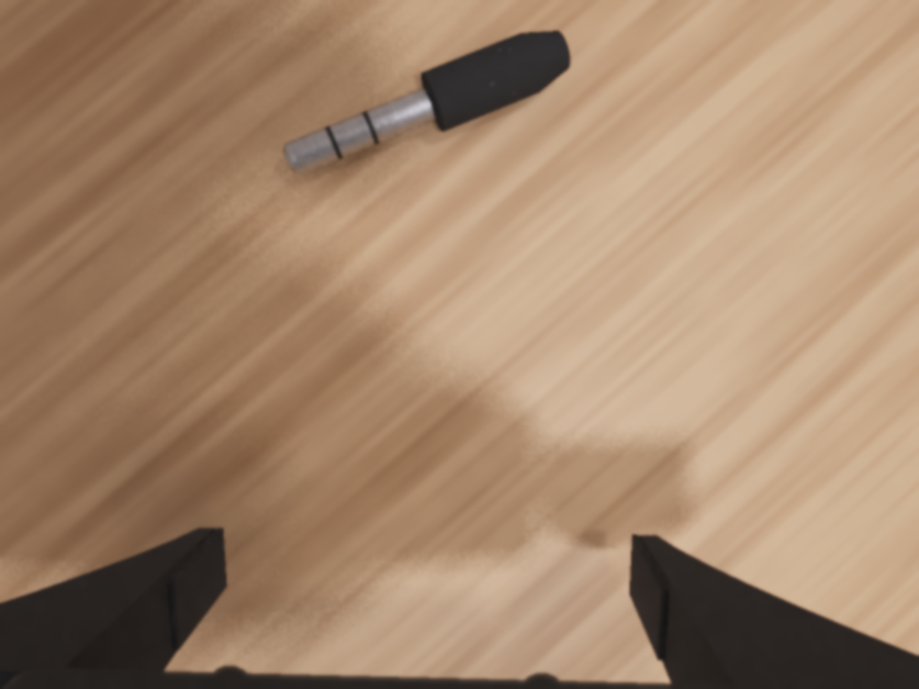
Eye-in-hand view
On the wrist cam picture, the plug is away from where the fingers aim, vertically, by 8.7 cm up.
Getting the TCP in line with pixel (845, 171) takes 8.9 cm to the right and 7.6 cm up.
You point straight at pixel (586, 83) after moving 3.2 cm to the right and 9.3 cm up.
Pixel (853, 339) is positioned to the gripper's right.
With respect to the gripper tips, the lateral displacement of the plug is 0.3 cm to the right.
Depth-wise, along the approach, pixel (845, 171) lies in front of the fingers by 2.9 cm.
